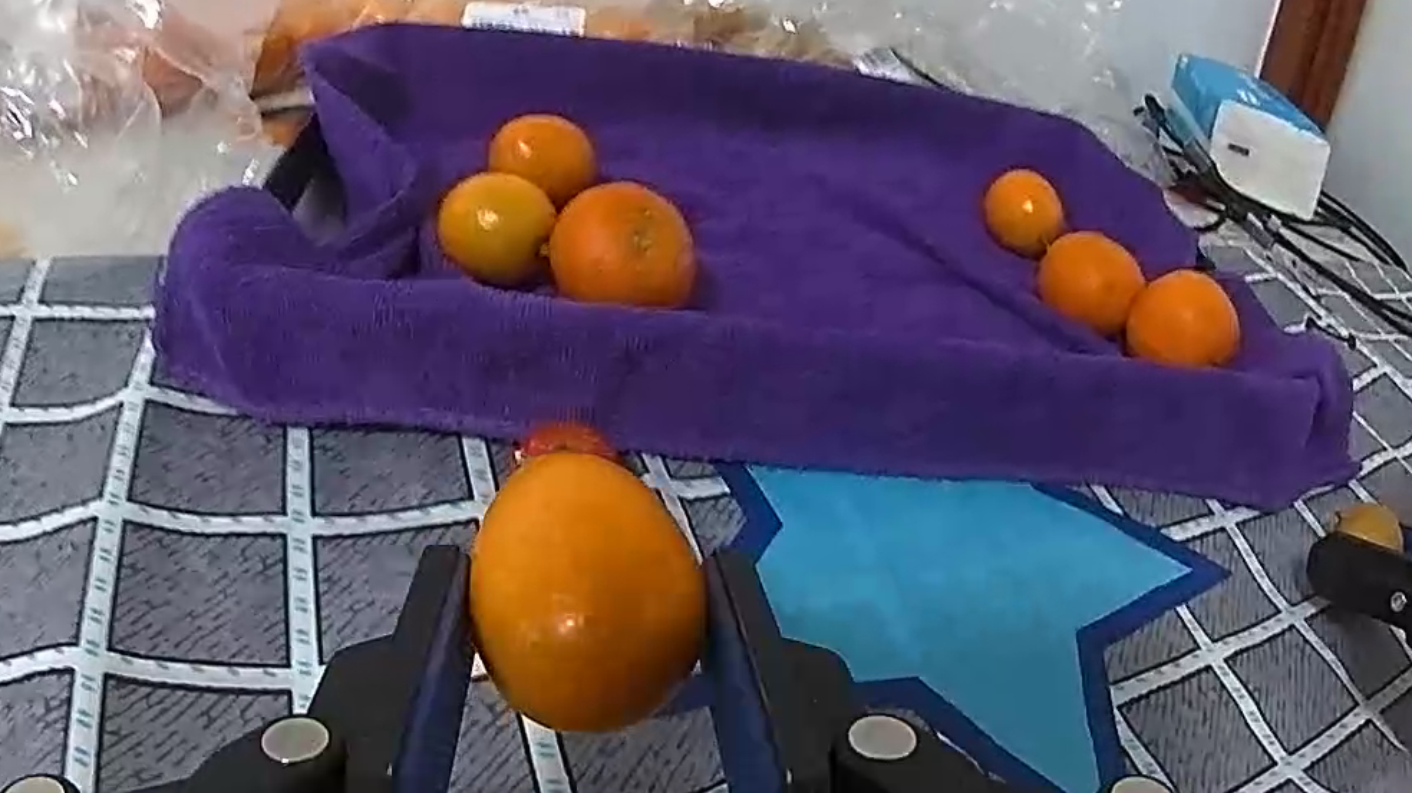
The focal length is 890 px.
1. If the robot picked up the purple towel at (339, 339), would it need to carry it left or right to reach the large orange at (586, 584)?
Right
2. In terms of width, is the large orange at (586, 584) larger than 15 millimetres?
Yes
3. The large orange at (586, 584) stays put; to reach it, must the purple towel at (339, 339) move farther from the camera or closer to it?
Closer
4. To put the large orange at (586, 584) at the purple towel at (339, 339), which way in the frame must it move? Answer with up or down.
Up
